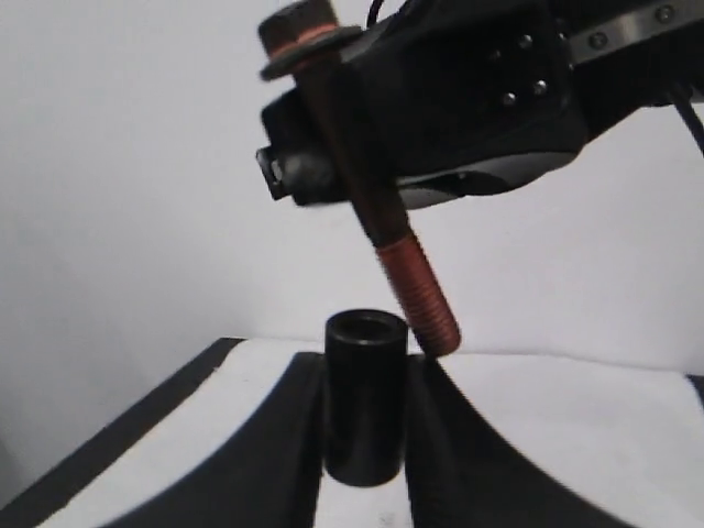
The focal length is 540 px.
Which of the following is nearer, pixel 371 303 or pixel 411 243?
pixel 411 243

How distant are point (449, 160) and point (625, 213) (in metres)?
0.556

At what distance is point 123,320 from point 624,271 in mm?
738

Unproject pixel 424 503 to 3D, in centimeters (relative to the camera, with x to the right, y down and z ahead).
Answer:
(1.2, 4.5, 9.3)

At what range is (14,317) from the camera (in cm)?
96.0

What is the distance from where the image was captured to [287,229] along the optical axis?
0.732 m

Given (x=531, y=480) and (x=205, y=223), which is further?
(x=205, y=223)

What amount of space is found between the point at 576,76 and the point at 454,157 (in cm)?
6.1

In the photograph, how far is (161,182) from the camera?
764mm

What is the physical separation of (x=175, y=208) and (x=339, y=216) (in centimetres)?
24.7

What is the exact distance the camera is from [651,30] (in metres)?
0.142

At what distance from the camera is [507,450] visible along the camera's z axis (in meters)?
0.080

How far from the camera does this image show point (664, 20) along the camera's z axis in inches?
5.58

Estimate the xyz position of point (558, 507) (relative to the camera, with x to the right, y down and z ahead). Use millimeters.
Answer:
(24, 32, 65)

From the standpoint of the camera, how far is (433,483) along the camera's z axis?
84 mm

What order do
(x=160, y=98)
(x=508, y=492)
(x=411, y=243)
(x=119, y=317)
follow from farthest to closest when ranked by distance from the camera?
(x=119, y=317)
(x=160, y=98)
(x=411, y=243)
(x=508, y=492)

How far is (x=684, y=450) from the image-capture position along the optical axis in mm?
527
